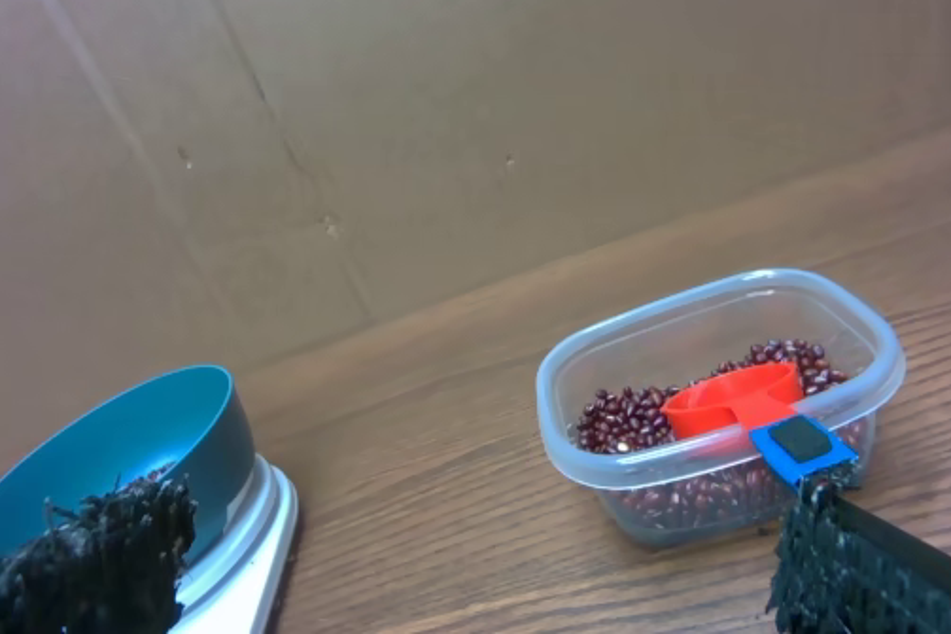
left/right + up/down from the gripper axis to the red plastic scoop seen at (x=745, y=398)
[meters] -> 0.110 metres right; 0.082 metres down
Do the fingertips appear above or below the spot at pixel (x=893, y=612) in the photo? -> above
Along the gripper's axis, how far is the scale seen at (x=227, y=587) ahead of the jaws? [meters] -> around 0.168 metres
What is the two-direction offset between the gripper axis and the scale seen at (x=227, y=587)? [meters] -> 0.148 metres left; 0.221 metres down
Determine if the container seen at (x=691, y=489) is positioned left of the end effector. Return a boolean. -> false
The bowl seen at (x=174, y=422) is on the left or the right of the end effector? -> left
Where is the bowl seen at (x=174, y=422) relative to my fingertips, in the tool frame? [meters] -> 0.230 metres left; 0.199 metres down; 0.288 metres forward
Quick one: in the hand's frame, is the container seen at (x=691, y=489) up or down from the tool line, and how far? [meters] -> 0.110 metres down
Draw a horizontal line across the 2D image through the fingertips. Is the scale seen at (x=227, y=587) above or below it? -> below
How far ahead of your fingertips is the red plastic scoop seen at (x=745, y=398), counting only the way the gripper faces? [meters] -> around 0.152 metres
